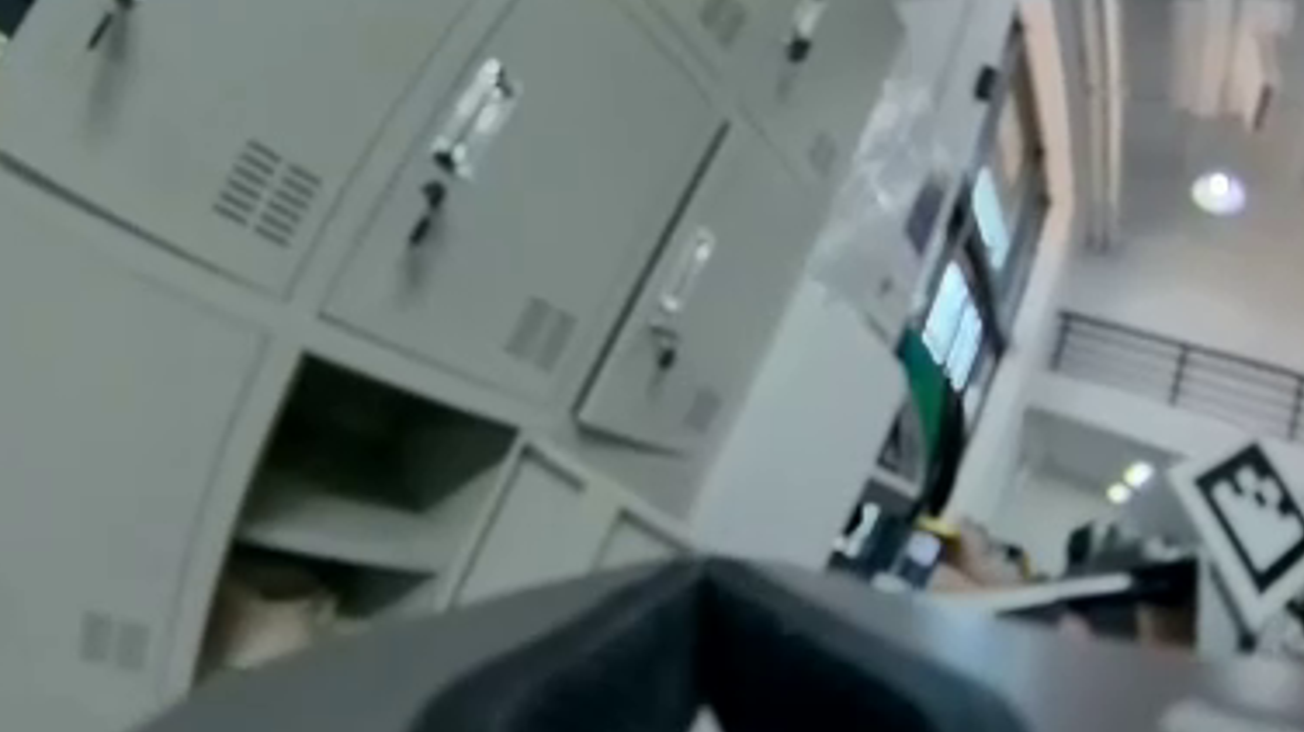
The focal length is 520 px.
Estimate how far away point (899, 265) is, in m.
2.013
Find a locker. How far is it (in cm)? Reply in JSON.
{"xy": [726, 230], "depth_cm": 67.6}
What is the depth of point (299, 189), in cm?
34.2
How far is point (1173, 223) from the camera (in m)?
4.911
